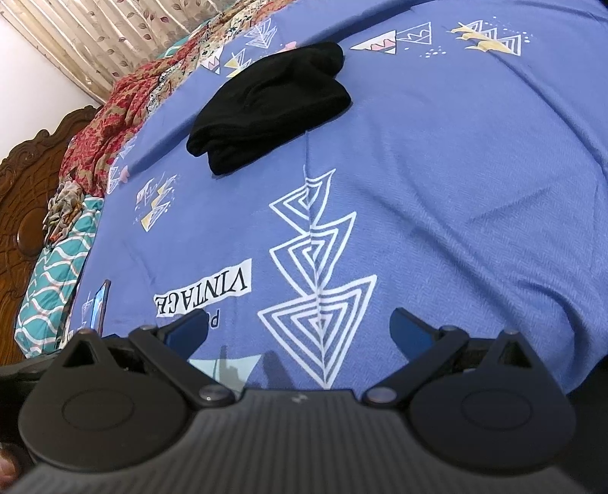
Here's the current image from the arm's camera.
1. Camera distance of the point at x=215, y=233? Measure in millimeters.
324 millimeters
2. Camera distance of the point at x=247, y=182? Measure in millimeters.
344 millimeters
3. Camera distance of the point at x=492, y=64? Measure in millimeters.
207 millimeters
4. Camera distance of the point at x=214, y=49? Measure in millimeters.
575 millimeters
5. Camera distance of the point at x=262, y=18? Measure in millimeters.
504 millimeters
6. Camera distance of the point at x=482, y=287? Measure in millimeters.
135 millimeters
